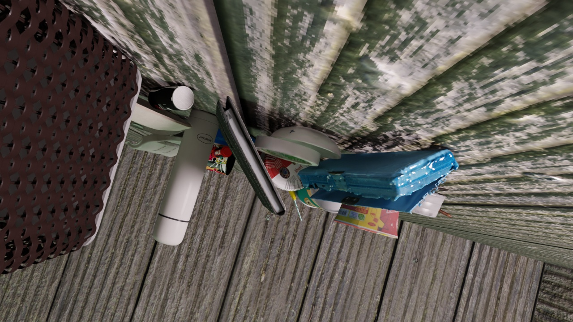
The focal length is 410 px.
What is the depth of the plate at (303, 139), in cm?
57.6
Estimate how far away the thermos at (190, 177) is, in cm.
68.4
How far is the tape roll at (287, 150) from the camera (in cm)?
57.6
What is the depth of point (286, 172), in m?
0.645
